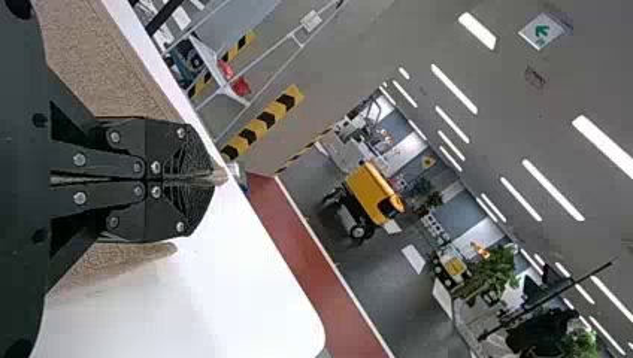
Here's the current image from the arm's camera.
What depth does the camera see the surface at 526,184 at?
approximately 20.8 feet

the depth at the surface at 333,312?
approximately 7.7 feet

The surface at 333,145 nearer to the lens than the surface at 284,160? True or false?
false

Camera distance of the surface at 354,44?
approximately 7.0 feet

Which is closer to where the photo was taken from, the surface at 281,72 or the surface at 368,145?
the surface at 281,72

